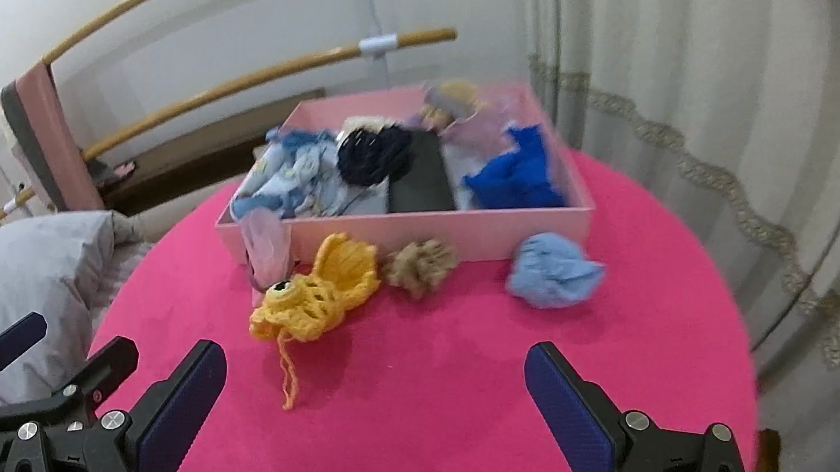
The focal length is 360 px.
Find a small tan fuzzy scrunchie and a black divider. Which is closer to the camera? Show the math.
Small tan fuzzy scrunchie: at (421, 264), depth ~ 23.6 cm
Black divider: at (421, 183), depth ~ 28.7 cm
Comparison: 23.6 < 28.7
Closer: small tan fuzzy scrunchie
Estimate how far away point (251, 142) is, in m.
1.262
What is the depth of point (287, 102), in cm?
143.0
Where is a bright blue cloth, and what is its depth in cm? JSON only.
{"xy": [517, 174], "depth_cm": 25.4}
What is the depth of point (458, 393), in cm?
19.1
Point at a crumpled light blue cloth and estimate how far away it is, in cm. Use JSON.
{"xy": [551, 270], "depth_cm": 20.2}
